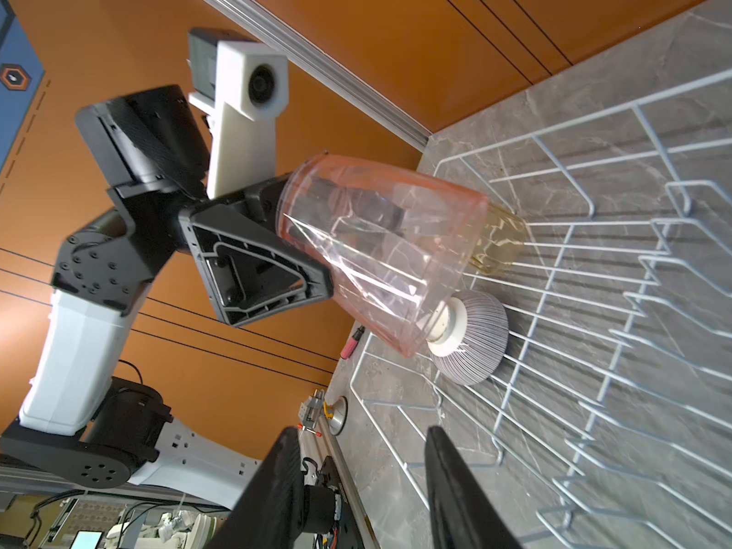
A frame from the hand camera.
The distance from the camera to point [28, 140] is 58 cm.
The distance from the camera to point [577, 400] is 29 cm.
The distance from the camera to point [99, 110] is 20 cm.
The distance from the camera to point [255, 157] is 20 cm.
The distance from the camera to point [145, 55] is 61 cm.
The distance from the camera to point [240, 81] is 16 cm.
